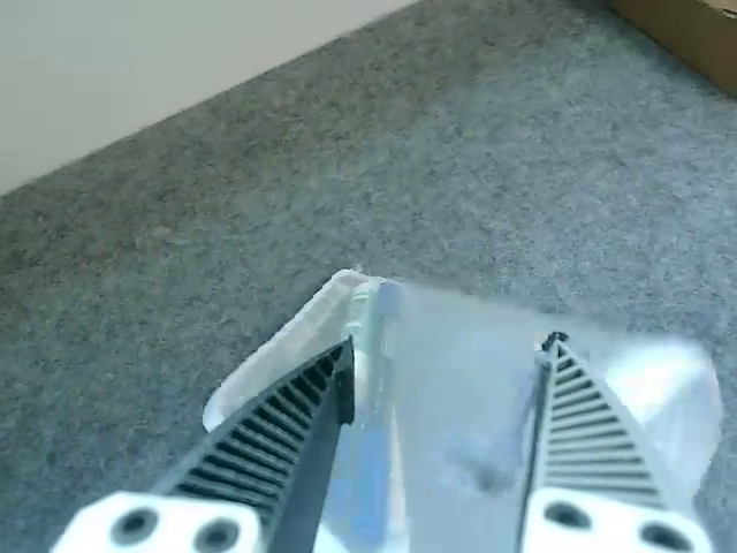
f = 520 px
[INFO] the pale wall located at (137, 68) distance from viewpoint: 39 cm.
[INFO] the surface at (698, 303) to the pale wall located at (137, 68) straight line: 42 cm.
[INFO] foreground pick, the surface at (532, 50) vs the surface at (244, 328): The surface at (244, 328).
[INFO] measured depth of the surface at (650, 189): 38 cm.
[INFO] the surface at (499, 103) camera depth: 42 cm.
